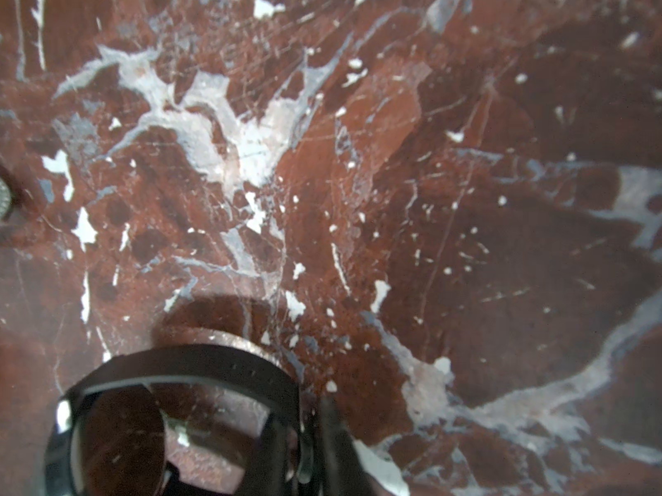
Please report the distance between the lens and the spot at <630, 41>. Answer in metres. 0.082 m
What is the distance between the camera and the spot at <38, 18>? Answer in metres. 0.087 m
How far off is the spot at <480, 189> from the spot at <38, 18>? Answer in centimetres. 15.6 cm
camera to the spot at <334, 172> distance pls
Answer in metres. 0.089 m
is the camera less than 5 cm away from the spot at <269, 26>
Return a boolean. false
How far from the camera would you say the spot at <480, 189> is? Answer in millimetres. 88 mm
